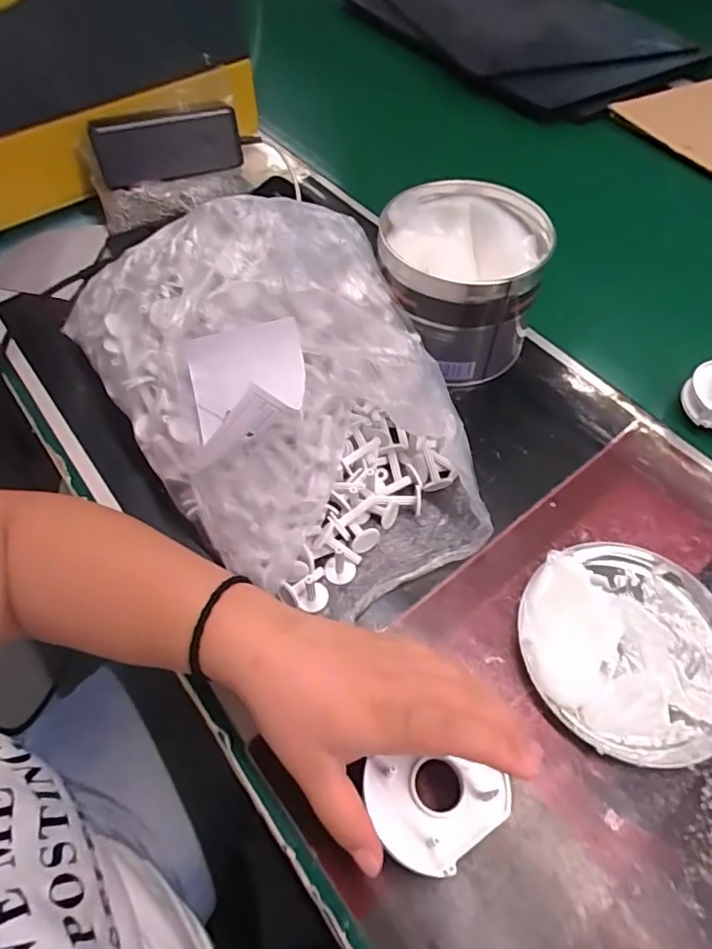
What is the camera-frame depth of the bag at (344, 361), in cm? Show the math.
Opposite edges: (176, 219), (410, 580)
True size across the view ≈ 29.1 cm
Apparent size = √((410 − 176)² + (580 − 219)²) = 430 px
Focal length ≈ 560 px
Distance = focal length × true size / apparent size = 560 × 29.1 / 430 = 37.9 cm
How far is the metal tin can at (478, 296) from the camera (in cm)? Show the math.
Opposite edges: (461, 178), (461, 388)
True size across the view ≈ 16.9 cm
Apparent size = 388 − 178 = 210 px
Distance = focal length × true size / apparent size = 560 × 16.9 / 210 = 45.1 cm
